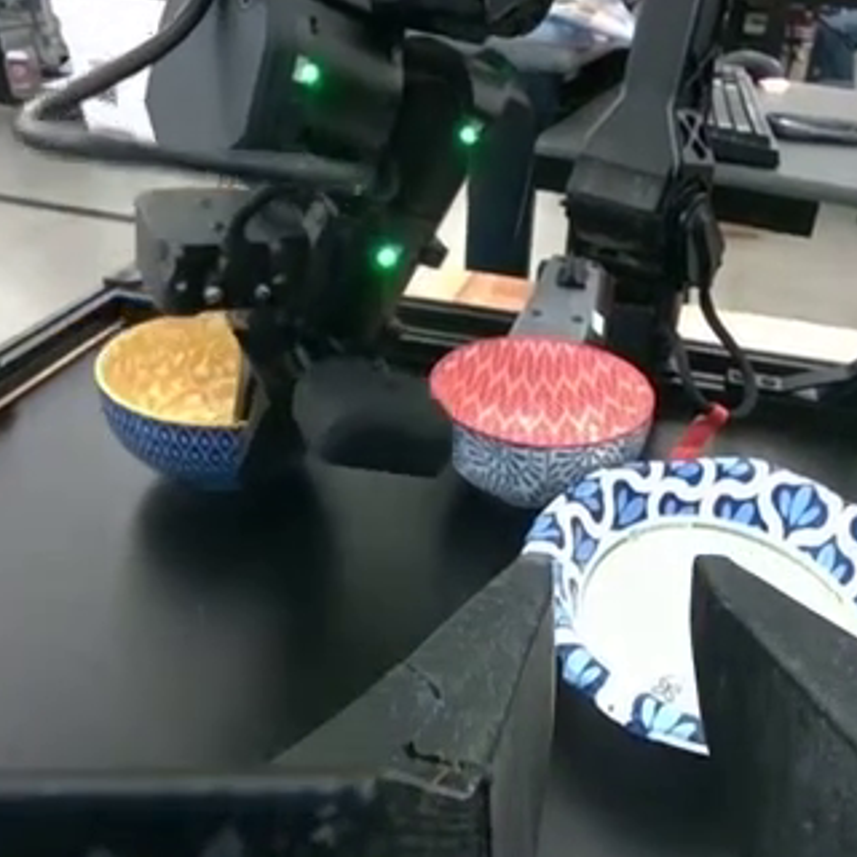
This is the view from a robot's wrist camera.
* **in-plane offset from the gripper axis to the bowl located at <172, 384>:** 8.5 inches left, then 3.1 inches down
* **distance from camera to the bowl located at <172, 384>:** 18.7 inches
